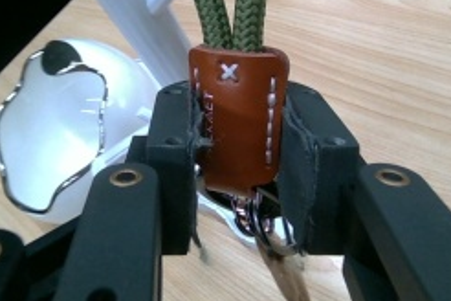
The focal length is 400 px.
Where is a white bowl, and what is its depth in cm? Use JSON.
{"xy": [76, 111], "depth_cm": 34.0}
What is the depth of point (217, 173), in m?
0.095
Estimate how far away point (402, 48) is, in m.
0.311
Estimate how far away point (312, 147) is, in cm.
7.7
